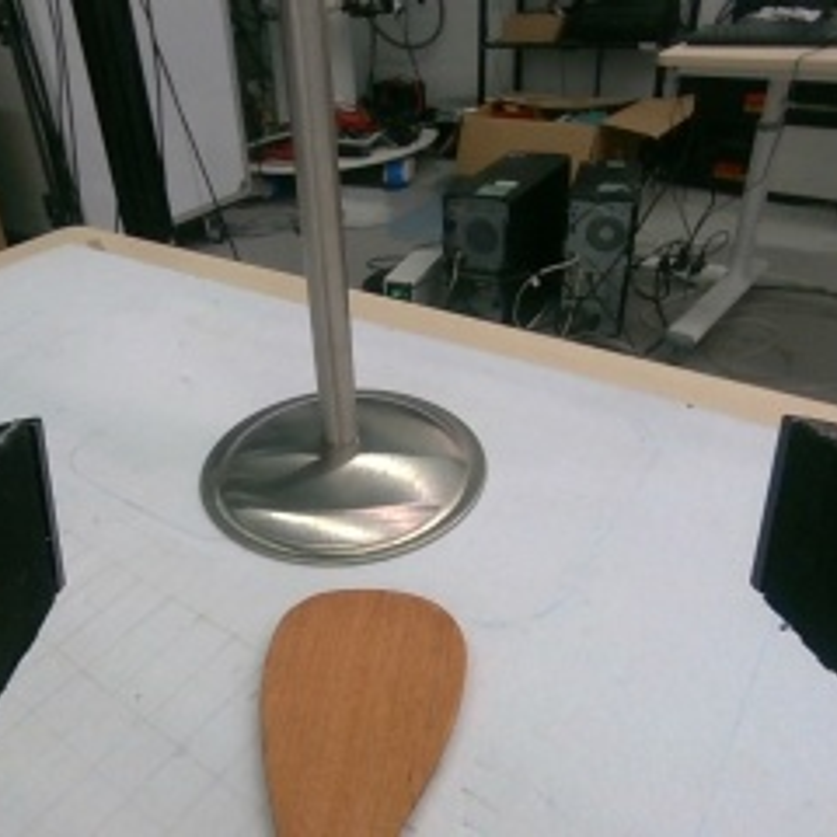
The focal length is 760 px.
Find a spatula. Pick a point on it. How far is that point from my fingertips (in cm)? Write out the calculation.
Where the fingertips would meet: at (384, 461), depth ≈ 11.2 cm
Spatula: at (367, 653), depth ≈ 28.6 cm
Forward = object depth - fingertip depth = 28.6 - 11.2 = 17.4 cm
Right of the fingertips ≈ 0.8 cm
Down from the fingertips ≈ 8.3 cm
Distance = sqrt(forward^2 + right^2 + down^2) = sqrt(17.4^2 + 0.8^2 + 8.3^2) = 19.3 cm
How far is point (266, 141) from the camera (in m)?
3.01
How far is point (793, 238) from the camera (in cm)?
218.4
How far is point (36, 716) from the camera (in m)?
0.28
